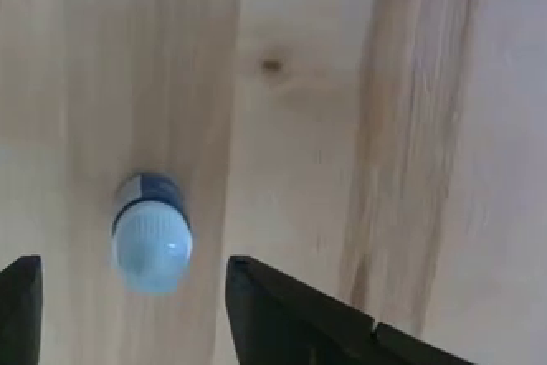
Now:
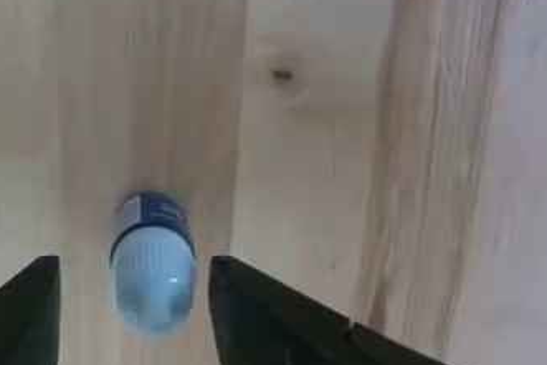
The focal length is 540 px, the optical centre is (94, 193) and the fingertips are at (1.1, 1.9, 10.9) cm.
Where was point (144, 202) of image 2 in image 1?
[144, 180]
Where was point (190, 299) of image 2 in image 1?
[187, 261]
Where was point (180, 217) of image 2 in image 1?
[177, 193]
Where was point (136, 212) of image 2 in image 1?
[137, 188]
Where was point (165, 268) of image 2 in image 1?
[163, 236]
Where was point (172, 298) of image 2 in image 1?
[170, 260]
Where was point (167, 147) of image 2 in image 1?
[166, 132]
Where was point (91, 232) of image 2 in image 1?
[96, 206]
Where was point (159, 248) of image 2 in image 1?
[157, 219]
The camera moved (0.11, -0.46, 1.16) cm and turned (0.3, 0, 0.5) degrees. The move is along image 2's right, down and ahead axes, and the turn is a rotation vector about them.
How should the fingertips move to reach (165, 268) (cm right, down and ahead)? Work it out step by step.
Match in image 1: (163, 236)
Lens distortion: small
Corrected for the turn = (163, 236) rotated by (-0.3, 0, -0.5) degrees = (163, 238)
Parallax in y = 238 - 268 = -30 px
Pixels from centre = 238 - 193 = 45 px
Depth = (focal length * move down - pixels from centre * move ahead) / parallax = (540 * (-0.46) - 45 * 1.16) / (-30) = (-248.4 - 52.2) / (-30) = -300.6 / (-30) = 10.0 cm
Right of the camera = (x - centre x) * depth / focal length = (165 - 94) * 10.0 / 540 = 1.3 cm
Down from the camera = (y - centre y) * depth / focal length = (268 - 193) * 10.0 / 540 = 1.4 cm
Offset = (right, down, depth) - fingertips = (1.3, 1.4, 10.0) - (1.1, 1.9, 10.9) = (0.2, -0.5, -0.9) cm
Would closing now pinch that exact spot? yes
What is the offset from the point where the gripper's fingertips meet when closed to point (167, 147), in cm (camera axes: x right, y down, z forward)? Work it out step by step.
Match in image 1: (166, 132)
Lens distortion: small
Corrected for the turn = (166, 132) rotated by (-0.3, 0, -0.5) degrees = (165, 134)
Parallax in y = 134 - 147 = -13 px
Pixels from centre = 134 - 193 = -59 px
Depth = (focal length * move down - pixels from centre * move ahead) / parallax = (540 * (-0.46) - (-59) * 1.16) / (-13) = (-248.4 - (-68.44)) / (-13) = -179.96 / (-13) = 13.8 cm
Right of the camera = (x - centre x) * depth / focal length = (167 - 94) * 13.8 / 540 = 1.9 cm
Down from the camera = (y - centre y) * depth / focal length = (147 - 193) * 13.8 / 540 = -1.2 cm
Offset = (right, down, depth) - fingertips = (1.9, -1.2, 13.8) - (1.1, 1.9, 10.9) = (0.8, -3.1, 2.9) cm
Would closing now pinch that exact spot? no
